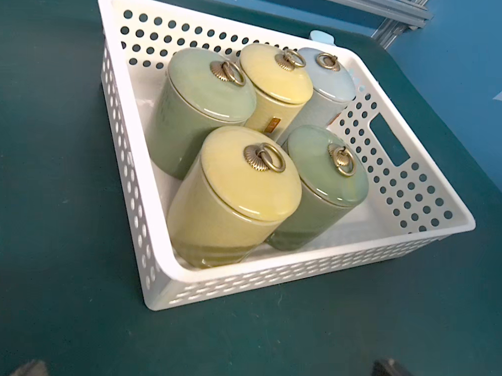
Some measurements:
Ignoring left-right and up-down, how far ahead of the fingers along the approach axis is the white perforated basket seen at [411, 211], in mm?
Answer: Along the gripper's pointing direction, the white perforated basket seen at [411, 211] lies ahead of the fingertips by 260 mm.
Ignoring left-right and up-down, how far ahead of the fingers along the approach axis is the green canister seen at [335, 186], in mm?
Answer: Along the gripper's pointing direction, the green canister seen at [335, 186] lies ahead of the fingertips by 160 mm.
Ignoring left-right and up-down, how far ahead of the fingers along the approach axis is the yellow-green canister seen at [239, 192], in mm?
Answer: Along the gripper's pointing direction, the yellow-green canister seen at [239, 192] lies ahead of the fingertips by 121 mm.
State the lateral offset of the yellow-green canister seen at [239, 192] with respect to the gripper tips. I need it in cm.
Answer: The left/right gap between the gripper fingers and the yellow-green canister seen at [239, 192] measures 1.7 cm to the right.
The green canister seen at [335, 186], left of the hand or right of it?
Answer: In the photo, the green canister seen at [335, 186] is found to the right of the gripper.
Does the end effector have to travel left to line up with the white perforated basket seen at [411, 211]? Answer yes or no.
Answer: no
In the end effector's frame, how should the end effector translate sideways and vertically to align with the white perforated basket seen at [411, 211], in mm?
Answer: To line the gripper up with the white perforated basket seen at [411, 211] in its own frame, it should move 228 mm to the right and 115 mm down.
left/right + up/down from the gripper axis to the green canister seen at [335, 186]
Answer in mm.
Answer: To line the gripper up with the green canister seen at [335, 186] in its own frame, it should move 93 mm to the right and 31 mm down.
